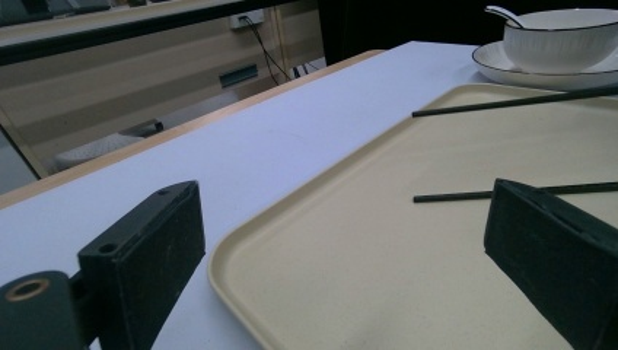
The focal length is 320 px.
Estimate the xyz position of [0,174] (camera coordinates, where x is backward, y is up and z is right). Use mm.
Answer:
(-1055, 4, -1035)

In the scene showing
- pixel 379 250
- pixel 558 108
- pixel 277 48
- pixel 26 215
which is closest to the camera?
pixel 379 250

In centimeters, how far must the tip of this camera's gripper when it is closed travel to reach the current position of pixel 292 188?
16.1

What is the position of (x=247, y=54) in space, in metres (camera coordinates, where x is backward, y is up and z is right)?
(-1.484, 0.567, -0.292)

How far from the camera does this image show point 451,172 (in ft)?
0.848

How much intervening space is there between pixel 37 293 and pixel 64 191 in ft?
1.109

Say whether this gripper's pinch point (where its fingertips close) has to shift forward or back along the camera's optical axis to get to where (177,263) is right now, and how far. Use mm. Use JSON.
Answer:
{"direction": "back", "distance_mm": 34}

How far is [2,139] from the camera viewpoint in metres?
1.026

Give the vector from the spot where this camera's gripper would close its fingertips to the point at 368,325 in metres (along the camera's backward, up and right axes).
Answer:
(-0.047, -0.069, 0.020)

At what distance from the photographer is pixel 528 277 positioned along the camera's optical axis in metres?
0.081

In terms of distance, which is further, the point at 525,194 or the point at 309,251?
the point at 309,251

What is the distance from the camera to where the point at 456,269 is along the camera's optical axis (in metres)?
0.182

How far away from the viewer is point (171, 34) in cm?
125.9

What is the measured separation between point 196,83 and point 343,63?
95.3cm

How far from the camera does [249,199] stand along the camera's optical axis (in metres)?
0.269

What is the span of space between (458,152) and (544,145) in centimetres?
7.2

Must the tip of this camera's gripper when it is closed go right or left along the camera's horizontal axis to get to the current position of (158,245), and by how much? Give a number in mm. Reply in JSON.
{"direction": "left", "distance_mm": 44}

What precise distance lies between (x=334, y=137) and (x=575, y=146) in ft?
0.698

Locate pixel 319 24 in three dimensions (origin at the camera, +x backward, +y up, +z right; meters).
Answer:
(-1.647, 0.790, 0.056)

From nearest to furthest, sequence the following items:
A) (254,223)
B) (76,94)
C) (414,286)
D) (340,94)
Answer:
(414,286) < (254,223) < (340,94) < (76,94)

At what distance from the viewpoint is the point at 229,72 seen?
4.826 ft

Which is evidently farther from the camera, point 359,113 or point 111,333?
point 359,113

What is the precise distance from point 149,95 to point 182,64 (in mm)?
189

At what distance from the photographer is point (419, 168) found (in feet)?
0.884

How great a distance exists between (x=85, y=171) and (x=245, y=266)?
0.306 meters

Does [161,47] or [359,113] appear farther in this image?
[161,47]

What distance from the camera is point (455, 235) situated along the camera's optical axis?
202mm
